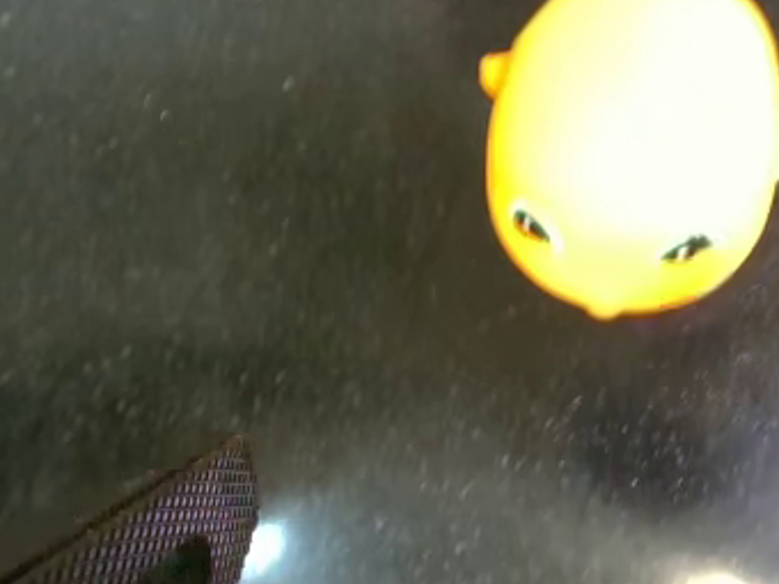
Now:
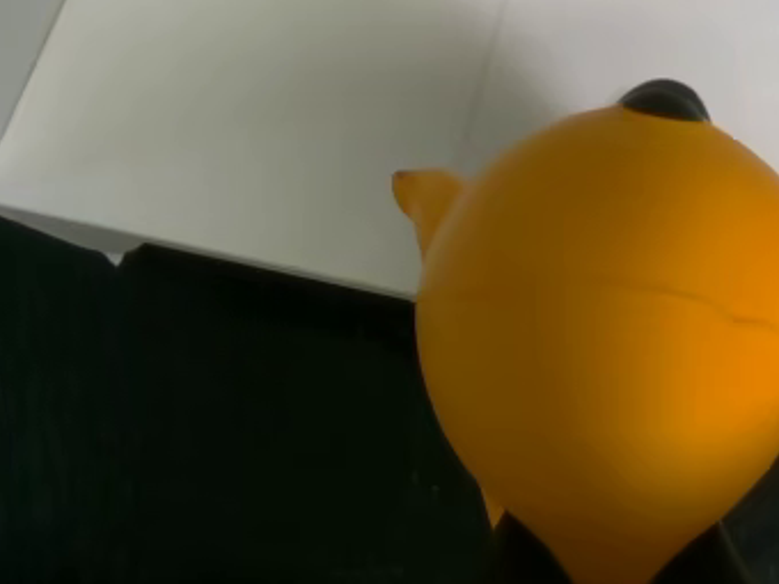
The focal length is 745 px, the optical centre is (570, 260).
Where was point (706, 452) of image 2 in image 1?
moved
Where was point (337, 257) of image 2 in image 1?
out of view
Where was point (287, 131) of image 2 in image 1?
out of view
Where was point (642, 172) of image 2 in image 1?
moved
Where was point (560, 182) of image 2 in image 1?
moved
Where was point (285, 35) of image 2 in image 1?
out of view
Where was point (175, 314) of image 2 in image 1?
out of view
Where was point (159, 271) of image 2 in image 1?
out of view
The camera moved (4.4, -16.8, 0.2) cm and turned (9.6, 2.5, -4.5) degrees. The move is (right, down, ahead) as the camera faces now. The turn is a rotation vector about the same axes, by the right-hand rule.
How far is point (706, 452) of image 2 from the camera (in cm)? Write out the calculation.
In image 1: it moved, so can't triangulate
Depth ≈ 7.4 cm
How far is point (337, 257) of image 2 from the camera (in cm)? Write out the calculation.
In image 1: out of view, so can't triangulate
Depth ≈ 22.8 cm
